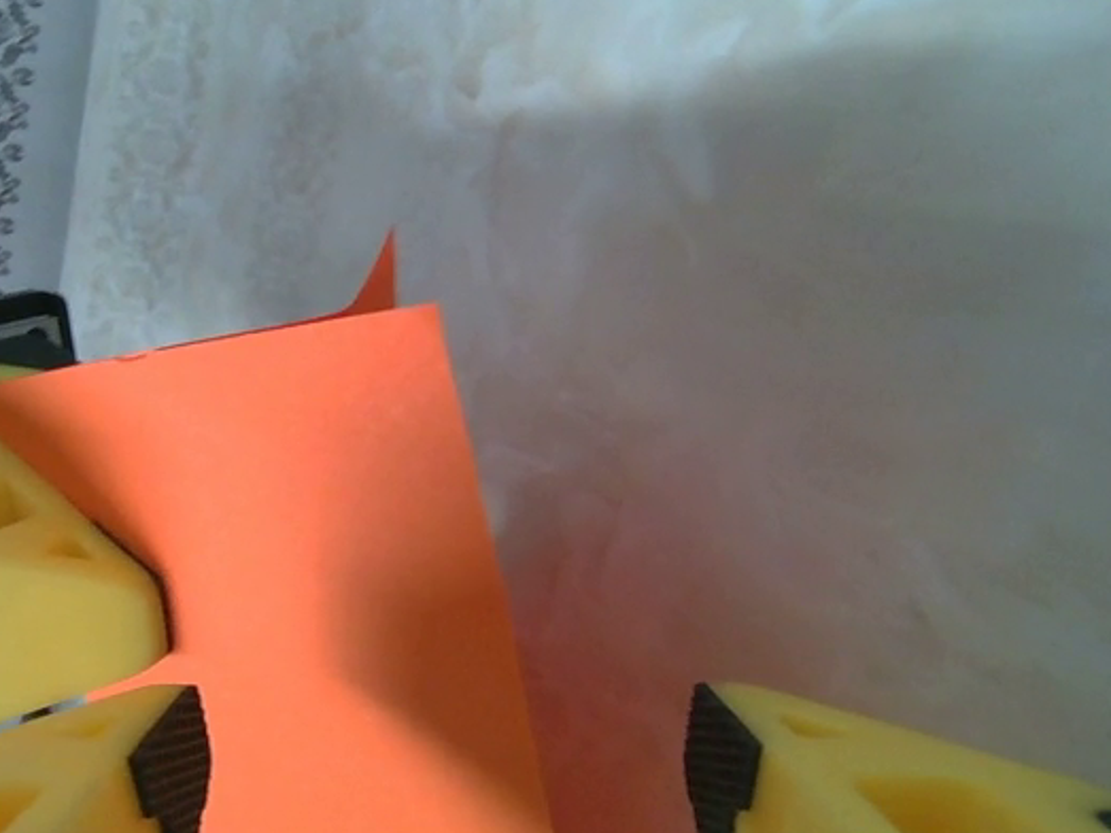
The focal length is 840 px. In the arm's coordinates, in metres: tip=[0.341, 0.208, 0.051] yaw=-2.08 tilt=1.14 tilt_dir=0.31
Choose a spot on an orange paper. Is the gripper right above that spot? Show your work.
Orange paper: pixel (285, 470)
Going straight down, the gripper lands at: (450, 726)
Gap right in the picture ~ -0.008 m
Gap up in the picture ~ 0.029 m
Picture right, in the arm's axes = (cos(yaw), sin(yaw)) = (cos(-2.08), sin(-2.08)) = (-0.487, -0.873)
Picture up, in the arm's axes = (-sin(yaw), cos(yaw)) = (0.873, -0.487)
Move = gap right * picture right + gap up * picture up = -0.008 * (-0.487, -0.873) + 0.029 * (0.873, -0.487) = (0.029, -0.007) m
Goal = tip + move = (0.341, 0.208) + (0.029, -0.007) = (0.370, 0.201) m
Length of the move = sqrt(0.029**2 + (-0.007)**2) = 0.030 m
Lined up (within 0.02 m)? 0.030 >= 0.02, so no
